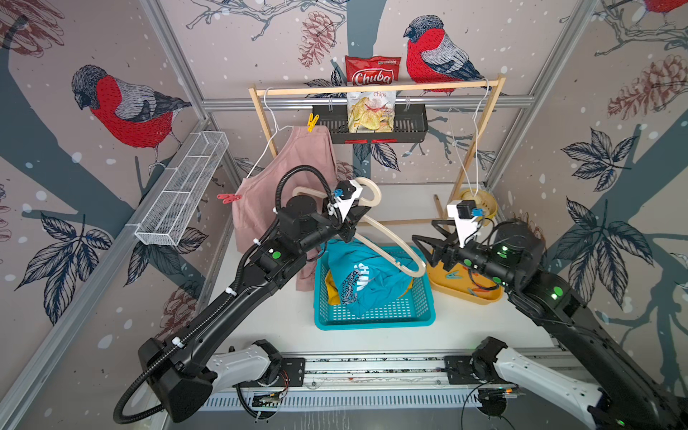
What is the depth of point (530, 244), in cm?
42.8
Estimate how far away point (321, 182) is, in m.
0.50
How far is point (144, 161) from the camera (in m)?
0.71
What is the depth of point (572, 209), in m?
0.81
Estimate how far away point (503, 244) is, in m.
0.44
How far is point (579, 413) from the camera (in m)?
0.48
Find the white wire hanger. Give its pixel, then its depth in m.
(450, 110), 1.021 m
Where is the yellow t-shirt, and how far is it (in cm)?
(332, 285), 86.2 cm
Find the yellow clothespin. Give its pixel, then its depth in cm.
(312, 120), 78.2 cm
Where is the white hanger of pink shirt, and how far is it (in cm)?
(278, 128), 68.3 cm
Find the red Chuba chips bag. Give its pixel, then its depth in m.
(368, 112), 0.871 m
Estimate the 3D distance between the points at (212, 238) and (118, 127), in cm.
51.2
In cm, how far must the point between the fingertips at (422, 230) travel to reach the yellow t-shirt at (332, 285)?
39.3
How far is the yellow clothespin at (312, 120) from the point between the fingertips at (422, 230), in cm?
45.5
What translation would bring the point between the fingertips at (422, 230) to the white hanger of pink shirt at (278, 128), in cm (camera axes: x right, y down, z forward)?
-36.0, -26.2, 6.4
